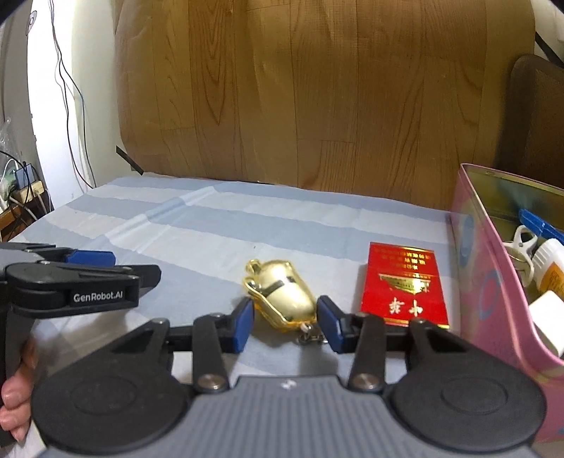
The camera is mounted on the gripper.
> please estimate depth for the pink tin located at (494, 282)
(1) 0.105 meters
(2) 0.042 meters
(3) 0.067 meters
(1)
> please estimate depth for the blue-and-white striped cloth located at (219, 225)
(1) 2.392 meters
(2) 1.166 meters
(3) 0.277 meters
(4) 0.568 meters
(3)
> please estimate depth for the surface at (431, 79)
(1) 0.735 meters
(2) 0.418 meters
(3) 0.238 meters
(3)
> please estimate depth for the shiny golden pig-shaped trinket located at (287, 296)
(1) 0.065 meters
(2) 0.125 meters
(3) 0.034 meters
(2)
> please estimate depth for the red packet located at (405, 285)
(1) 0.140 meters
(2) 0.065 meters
(1)
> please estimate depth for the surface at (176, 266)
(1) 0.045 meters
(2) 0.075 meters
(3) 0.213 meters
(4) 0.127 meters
(3)
